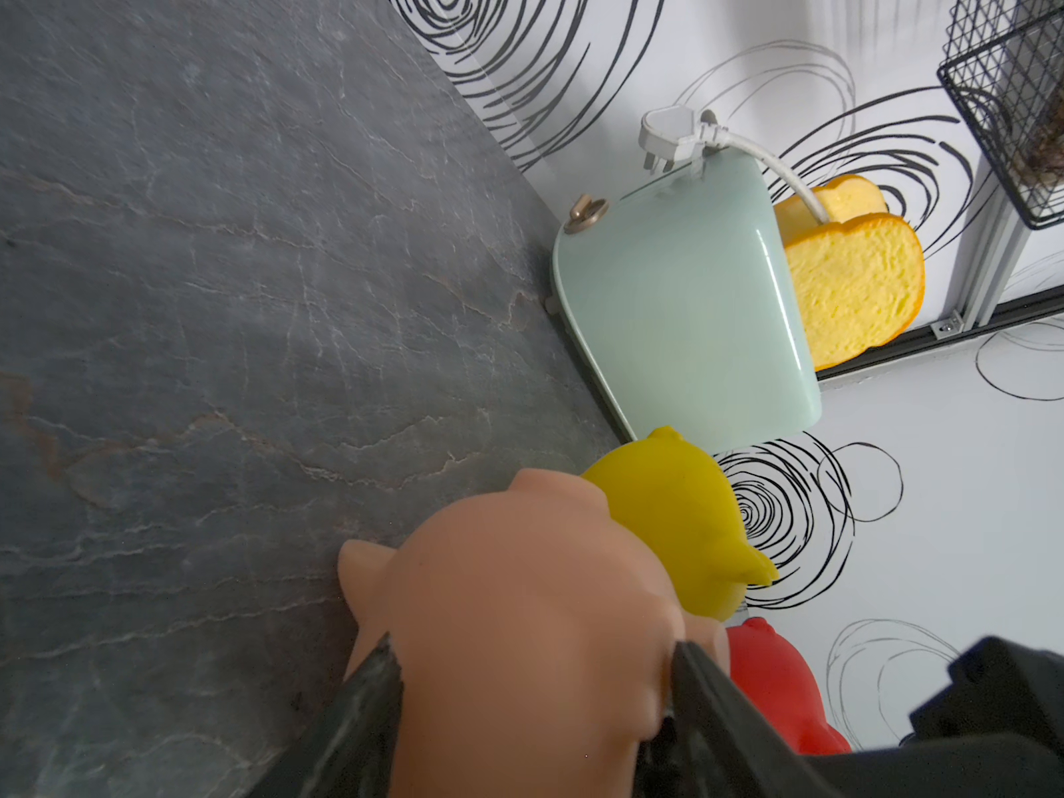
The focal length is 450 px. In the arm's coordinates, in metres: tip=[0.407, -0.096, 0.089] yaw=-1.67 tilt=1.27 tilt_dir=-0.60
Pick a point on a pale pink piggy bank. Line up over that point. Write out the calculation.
Pale pink piggy bank: pixel (534, 619)
Where the gripper would land: (532, 656)
Error right in the picture ≈ -0.001 m
Error up in the picture ≈ 0.007 m
Picture right, in the arm's axes = (cos(yaw), sin(yaw)) = (cos(-1.67), sin(-1.67)) = (-0.099, -0.995)
Picture up, in the arm's axes = (-sin(yaw), cos(yaw)) = (0.995, -0.099)
Move = error right × picture right + error up × picture up = -0.001 × (-0.099, -0.995) + 0.007 × (0.995, -0.099) = (0.007, 0.000) m
Target = tip + move = (0.407, -0.096) + (0.007, 0.000) = (0.414, -0.096) m
Length of the move = √(0.007² + 0.000²) = 0.007 m
Already lined up (within 0.02 m)? 0.007 < 0.02, so yes
